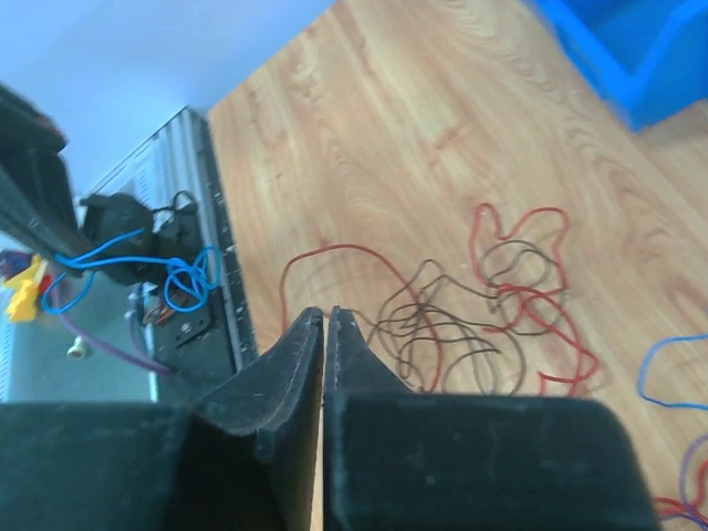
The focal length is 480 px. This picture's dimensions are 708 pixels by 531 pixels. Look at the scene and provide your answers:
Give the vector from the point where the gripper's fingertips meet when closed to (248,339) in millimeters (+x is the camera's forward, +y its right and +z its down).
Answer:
(382, -109, 65)

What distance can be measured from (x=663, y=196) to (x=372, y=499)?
409 millimetres

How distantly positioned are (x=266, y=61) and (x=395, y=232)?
39.7 centimetres

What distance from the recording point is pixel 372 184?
51.2 centimetres

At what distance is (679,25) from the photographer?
0.286 m

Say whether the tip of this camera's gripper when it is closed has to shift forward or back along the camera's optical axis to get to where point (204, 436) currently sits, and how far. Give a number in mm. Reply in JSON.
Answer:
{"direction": "back", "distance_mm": 111}

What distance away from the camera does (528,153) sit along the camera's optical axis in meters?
0.430

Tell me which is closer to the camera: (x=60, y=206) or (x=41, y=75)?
(x=60, y=206)

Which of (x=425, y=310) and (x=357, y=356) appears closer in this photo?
(x=357, y=356)

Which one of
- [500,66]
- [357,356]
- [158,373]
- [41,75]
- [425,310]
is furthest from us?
[41,75]

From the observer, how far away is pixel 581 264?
14.72 inches

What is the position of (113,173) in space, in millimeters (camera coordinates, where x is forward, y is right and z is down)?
(819, -424, -163)

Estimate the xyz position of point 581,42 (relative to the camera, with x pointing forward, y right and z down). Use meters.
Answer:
(0.377, 0.180, -0.177)

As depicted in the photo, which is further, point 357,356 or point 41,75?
point 41,75

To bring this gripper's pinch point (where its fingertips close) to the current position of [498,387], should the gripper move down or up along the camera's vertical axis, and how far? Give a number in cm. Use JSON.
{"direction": "down", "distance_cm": 7.8}

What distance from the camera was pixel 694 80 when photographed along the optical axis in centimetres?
34.0

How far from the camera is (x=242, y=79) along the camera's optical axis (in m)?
0.739

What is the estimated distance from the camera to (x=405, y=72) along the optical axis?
21.35 inches

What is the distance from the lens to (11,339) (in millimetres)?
809

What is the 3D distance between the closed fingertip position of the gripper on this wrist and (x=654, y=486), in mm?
283

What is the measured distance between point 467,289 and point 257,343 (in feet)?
0.785

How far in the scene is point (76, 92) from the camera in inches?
27.40

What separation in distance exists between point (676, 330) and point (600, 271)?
0.208 ft

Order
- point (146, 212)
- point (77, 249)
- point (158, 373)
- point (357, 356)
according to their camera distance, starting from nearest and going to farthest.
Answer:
point (357, 356)
point (77, 249)
point (146, 212)
point (158, 373)

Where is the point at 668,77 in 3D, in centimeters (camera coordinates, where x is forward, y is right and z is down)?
(32.6, 21.5, -12.8)

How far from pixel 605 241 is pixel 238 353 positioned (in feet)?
1.251

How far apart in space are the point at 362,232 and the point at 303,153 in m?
0.155
